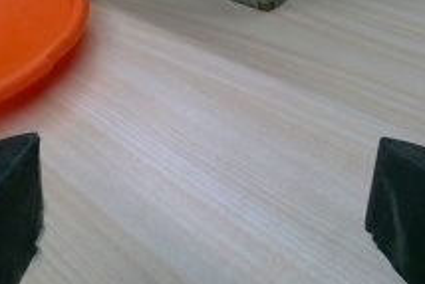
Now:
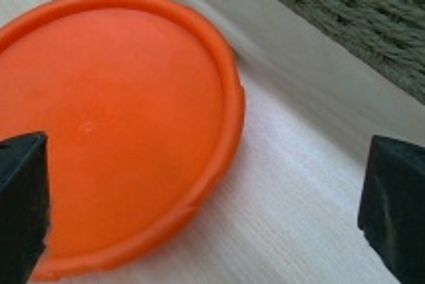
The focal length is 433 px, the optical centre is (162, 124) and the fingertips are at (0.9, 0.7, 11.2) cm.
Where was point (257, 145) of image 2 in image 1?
[103, 37]
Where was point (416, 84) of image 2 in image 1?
out of view
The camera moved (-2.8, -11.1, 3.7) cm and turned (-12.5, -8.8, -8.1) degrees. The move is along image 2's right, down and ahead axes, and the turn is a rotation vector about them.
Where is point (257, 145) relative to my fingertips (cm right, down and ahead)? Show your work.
Same point in image 1: (103, 37)
Lens distortion: small
Without the rotation = (103, 37) rotated by (12.5, 8.8, 8.1) degrees = (189, -70)
Shift in y = -70 - 145 = -215 px
Pixels from centre = -70 - 124 = -194 px
Depth = (focal length * move down - pixels from centre * move ahead) / shift = (433 * (-11.1) - (-194) * 3.7) / (-215) = (-4806.3 - (-717.8)) / (-215) = -4088.5 / (-215) = 19.0 cm
Right of the camera = (x - centre x) * depth / focal length = (257 - 162) * 19.0 / 433 = 4.2 cm
Down from the camera = (y - centre y) * depth / focal length = (145 - 124) * 19.0 / 433 = 0.9 cm
Offset = (right, down, depth) - fingertips = (4.2, 0.9, 19.0) - (0.9, 0.7, 11.2) = (3.3, 0.2, 7.8) cm
Would the fingertips close on that exact spot? no
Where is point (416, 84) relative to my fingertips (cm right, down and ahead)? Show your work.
Same point in image 1: out of view, so can't triangulate
Estimated depth ~ 18.3 cm
Right of the camera = (x - centre x) * depth / focal length = (416 - 162) * 18.3 / 433 = 10.7 cm
Down from the camera = (y - centre y) * depth / focal length = (84 - 124) * 18.3 / 433 = -1.7 cm
Offset = (right, down, depth) - fingertips = (10.7, -1.7, 18.3) - (0.9, 0.7, 11.2) = (9.8, -2.4, 7.1) cm
Would the fingertips close on that exact spot? no
